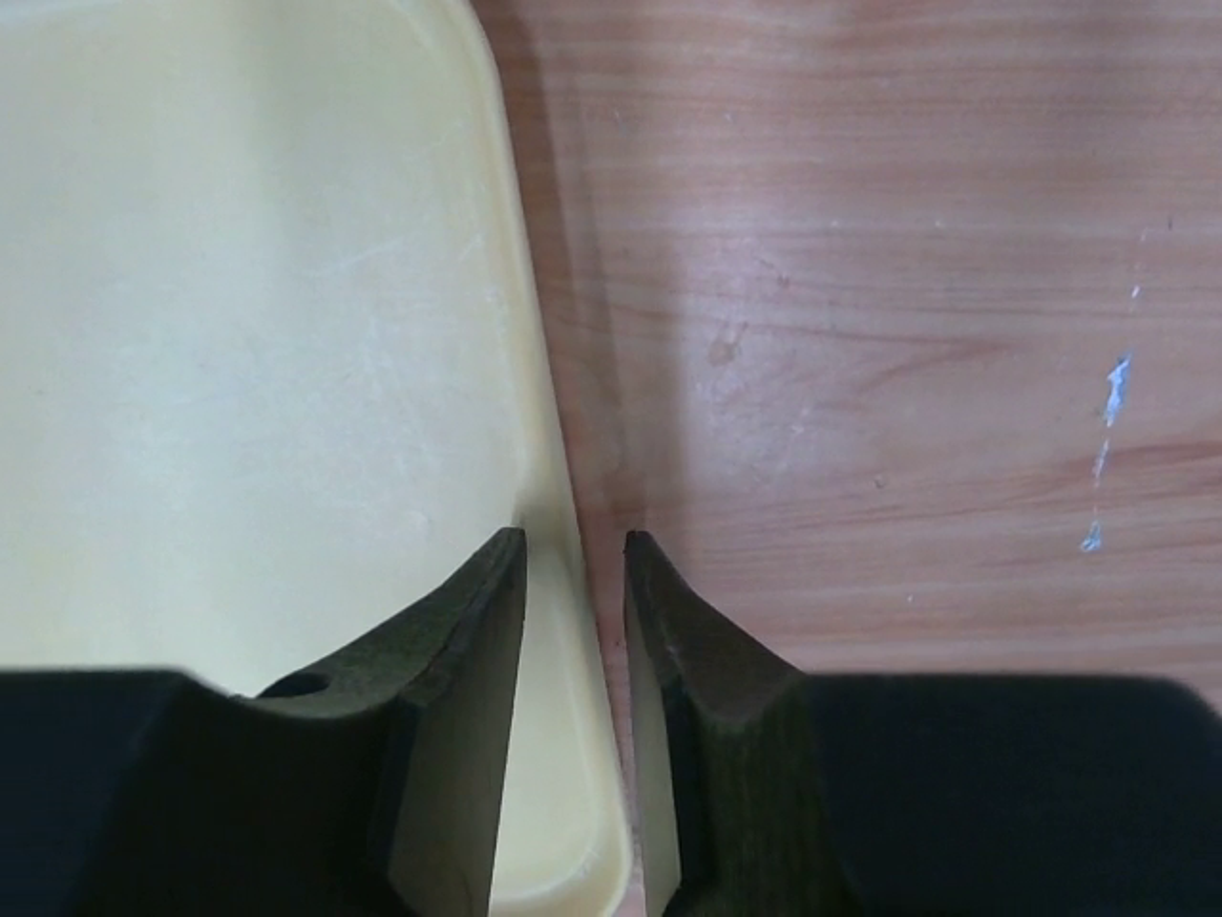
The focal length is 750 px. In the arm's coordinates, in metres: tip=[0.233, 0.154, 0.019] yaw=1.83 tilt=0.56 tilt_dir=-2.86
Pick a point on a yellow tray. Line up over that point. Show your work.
Yellow tray: at (277, 405)
Spot straight below the gripper: (574, 543)
Gap right in the image ≈ -0.059 m
Gap up in the image ≈ 0.028 m
Image right, in the arm's axes = (cos(yaw), sin(yaw)) = (cos(1.83), sin(1.83)) = (-0.256, 0.967)
Image up, in the arm's axes = (-sin(yaw), cos(yaw)) = (-0.967, -0.256)
Move = gap right · image right + gap up · image up = -0.059 · (-0.256, 0.967) + 0.028 · (-0.967, -0.256) = (-0.012, -0.064) m
Goal = tip + move = (0.233, 0.154) + (-0.012, -0.064) = (0.221, 0.090) m
Distance to move = √((-0.012)² + (-0.064)²) = 0.065 m
Already lined up (within 0.02 m)? 0.065 ≥ 0.02, so no
